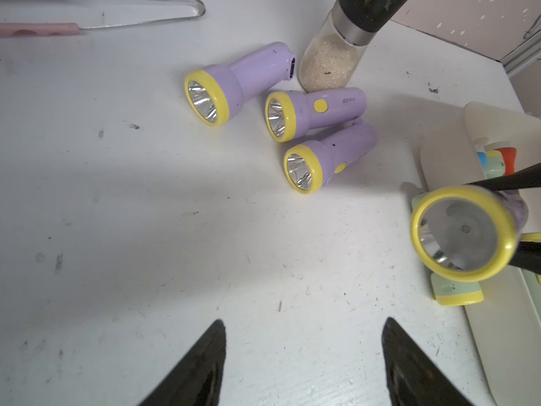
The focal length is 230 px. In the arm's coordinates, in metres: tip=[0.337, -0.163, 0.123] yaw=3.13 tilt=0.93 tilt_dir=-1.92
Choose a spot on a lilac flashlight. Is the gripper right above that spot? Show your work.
Lilac flashlight: at (219, 86)
Where the gripper would land: (248, 313)
Offset right in the image ≈ -0.049 m
Offset up in the image ≈ 0.163 m
Image right, in the arm's axes = (cos(yaw), sin(yaw)) = (cos(3.13), sin(3.13)) = (-1.000, 0.012)
Image up, in the arm's axes = (-sin(yaw), cos(yaw)) = (-0.012, -1.000)
Move = offset right × image right + offset up × image up = -0.049 × (-1.000, 0.012) + 0.163 × (-0.012, -1.000) = (0.047, -0.164) m
Target = tip + move = (0.337, -0.163) + (0.047, -0.164) = (0.384, -0.327) m
Distance to move = √(0.047² + (-0.164)²) = 0.171 m
Lined up (within 0.02 m)? 0.171 ≥ 0.02, so no
